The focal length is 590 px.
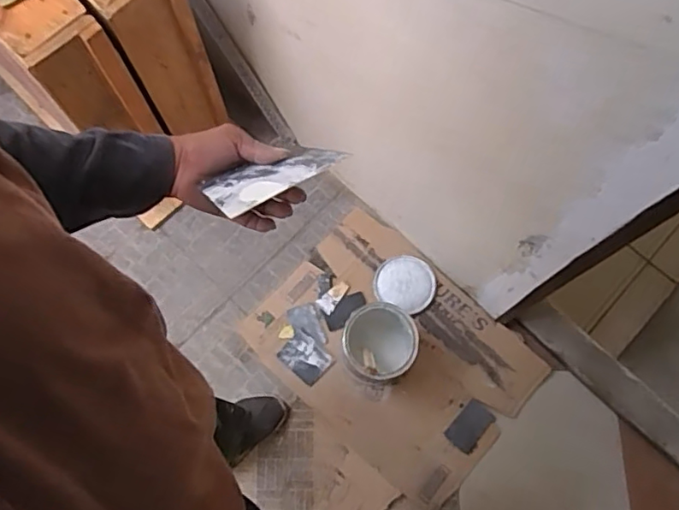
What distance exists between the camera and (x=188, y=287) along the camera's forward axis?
63.06 inches

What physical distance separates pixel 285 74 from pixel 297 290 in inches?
22.02

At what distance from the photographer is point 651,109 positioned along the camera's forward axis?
26.78 inches

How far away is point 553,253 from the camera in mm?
1078

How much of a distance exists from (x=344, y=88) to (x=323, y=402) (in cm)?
76.6

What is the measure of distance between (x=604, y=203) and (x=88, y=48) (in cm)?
90.1

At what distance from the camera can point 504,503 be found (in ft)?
4.769

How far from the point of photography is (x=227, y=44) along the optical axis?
1.487 metres

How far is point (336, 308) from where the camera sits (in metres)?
1.568

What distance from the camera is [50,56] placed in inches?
40.54

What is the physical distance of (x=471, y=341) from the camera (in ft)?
5.161

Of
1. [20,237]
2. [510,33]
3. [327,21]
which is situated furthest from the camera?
[327,21]

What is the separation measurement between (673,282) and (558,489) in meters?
0.788

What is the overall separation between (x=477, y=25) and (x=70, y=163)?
0.545m

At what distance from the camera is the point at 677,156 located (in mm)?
697

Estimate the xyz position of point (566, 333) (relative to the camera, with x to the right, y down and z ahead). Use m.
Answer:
(0.609, 0.210, 1.583)

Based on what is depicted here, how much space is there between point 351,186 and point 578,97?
95.3 centimetres

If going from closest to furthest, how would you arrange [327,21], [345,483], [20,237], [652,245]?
1. [20,237]
2. [327,21]
3. [345,483]
4. [652,245]

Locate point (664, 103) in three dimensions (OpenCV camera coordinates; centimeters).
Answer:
(36.2, -16.9, 65.7)

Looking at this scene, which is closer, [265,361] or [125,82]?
[125,82]

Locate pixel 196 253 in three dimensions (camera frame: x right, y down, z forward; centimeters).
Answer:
(-39.7, -0.4, 163.6)

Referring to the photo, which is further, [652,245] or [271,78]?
[652,245]

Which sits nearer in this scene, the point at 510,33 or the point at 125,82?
the point at 510,33
